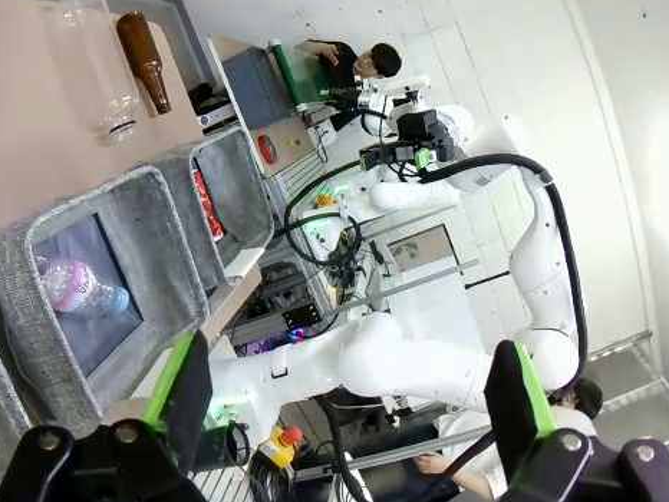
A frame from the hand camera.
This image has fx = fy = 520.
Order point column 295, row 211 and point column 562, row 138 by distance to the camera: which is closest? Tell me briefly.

Looks like point column 295, row 211.

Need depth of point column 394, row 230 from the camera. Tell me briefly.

8.8 feet.

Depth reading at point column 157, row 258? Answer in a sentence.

The camera is 2.2 feet from point column 157, row 258.

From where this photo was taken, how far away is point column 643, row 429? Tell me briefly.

About 8.7 feet from the camera.

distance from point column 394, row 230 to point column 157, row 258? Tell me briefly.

Around 6.9 feet.

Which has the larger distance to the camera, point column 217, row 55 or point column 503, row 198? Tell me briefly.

Looks like point column 503, row 198.

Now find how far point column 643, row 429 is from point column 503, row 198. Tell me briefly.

~5.6 feet

